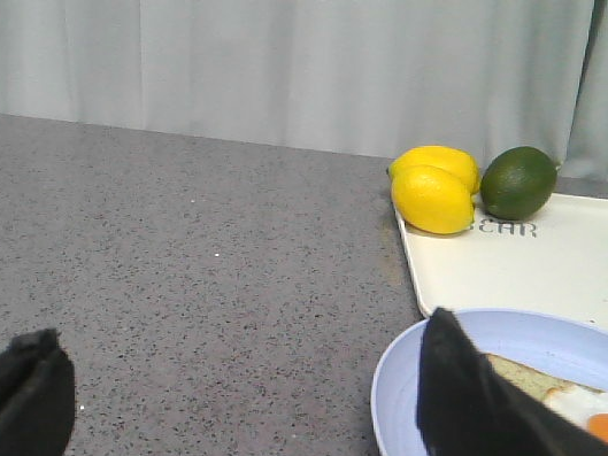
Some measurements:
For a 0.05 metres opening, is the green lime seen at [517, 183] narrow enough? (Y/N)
N
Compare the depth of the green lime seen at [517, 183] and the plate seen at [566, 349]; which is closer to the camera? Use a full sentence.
Of the green lime seen at [517, 183] and the plate seen at [566, 349], the camera is closer to the plate.
